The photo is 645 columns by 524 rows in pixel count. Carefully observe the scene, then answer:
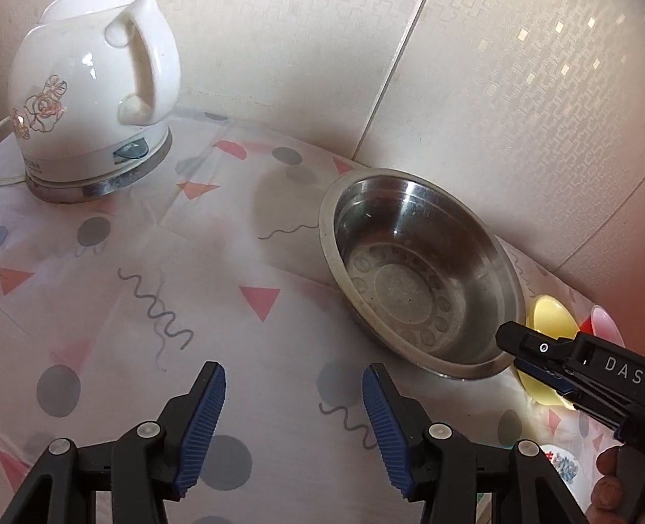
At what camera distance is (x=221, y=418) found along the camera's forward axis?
0.487 ft

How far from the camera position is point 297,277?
220 millimetres

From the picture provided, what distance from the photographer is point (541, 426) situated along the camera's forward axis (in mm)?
210

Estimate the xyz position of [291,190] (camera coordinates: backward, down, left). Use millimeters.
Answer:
(-273, -63, 27)

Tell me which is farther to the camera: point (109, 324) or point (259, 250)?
point (259, 250)

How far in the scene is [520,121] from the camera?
0.891 ft

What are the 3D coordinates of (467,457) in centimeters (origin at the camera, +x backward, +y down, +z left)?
(-6.2, 4.7, -3.8)

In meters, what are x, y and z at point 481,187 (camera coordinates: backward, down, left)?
(-0.347, -0.094, -0.197)

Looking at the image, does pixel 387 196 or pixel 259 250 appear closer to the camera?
pixel 259 250

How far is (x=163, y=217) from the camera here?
0.698ft

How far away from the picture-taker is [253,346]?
0.179m

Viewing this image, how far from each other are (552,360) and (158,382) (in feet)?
0.718

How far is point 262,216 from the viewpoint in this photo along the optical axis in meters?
0.244

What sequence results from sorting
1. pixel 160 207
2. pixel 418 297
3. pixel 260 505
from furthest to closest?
pixel 418 297 > pixel 160 207 > pixel 260 505

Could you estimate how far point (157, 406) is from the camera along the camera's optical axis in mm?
139

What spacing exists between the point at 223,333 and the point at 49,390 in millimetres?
116

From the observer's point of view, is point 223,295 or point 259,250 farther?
point 259,250

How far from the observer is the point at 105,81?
148 millimetres

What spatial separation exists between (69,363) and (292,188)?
0.733 feet

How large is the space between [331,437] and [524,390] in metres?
0.194

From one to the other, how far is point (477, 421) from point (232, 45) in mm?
396

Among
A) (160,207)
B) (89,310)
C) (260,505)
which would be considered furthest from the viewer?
(160,207)

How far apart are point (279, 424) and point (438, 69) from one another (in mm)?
326
